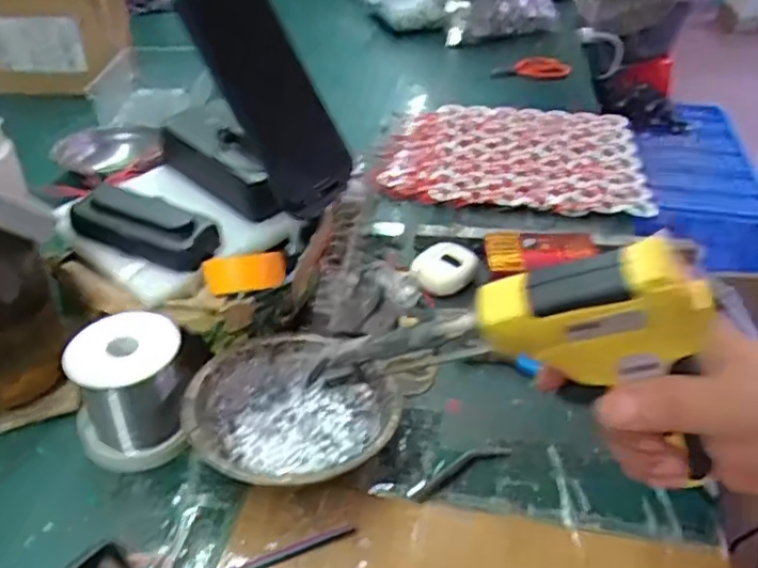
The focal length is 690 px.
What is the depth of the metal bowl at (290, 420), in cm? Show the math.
Opposite edges: (180, 409), (402, 409)
Physical size ~ 13.5 cm
Size in pixels = 402 - 180 = 222 px
Distance from the camera = focal length * physical size / size in pixels = 690 * 13.5 / 222 = 42.0 cm
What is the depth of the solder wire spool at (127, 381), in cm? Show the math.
Opposite edges: (135, 311), (135, 472)
Physical size ~ 10.3 cm
Size in pixels = 472 - 311 = 161 px
Distance from the camera = focal length * physical size / size in pixels = 690 * 10.3 / 161 = 44.1 cm
